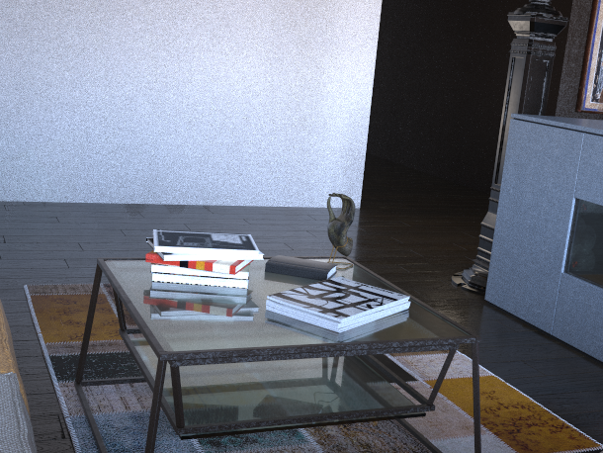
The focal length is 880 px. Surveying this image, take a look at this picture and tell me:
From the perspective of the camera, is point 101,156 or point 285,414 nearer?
point 285,414

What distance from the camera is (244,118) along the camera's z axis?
217 inches

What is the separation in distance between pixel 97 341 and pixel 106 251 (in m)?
1.27

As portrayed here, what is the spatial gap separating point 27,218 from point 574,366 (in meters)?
2.96

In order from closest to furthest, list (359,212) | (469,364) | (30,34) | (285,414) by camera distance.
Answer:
(285,414) < (469,364) < (30,34) < (359,212)

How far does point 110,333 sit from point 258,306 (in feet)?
3.49

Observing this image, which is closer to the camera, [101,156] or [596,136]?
[596,136]

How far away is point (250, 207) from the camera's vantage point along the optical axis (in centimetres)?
560

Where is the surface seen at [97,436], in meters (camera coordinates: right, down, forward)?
(-0.51, 0.52, 2.20)

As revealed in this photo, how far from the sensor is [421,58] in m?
8.18

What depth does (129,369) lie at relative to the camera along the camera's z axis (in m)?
2.72

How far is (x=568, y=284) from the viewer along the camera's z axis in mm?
3332

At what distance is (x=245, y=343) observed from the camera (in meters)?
1.86

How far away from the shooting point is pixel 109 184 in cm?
528

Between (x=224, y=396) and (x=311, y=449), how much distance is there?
12.8 inches

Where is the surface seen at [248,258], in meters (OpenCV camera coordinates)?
(-0.14, 0.08, 2.30)

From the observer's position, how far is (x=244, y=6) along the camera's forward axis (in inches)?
210

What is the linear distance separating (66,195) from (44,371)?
105 inches

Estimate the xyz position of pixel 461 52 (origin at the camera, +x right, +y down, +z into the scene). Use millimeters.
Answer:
(1378, -1495, 7551)

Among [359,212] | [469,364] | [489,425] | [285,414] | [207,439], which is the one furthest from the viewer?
[359,212]

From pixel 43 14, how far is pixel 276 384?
3.44 metres

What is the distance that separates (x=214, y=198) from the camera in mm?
5540

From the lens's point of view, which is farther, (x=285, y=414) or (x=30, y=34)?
(x=30, y=34)
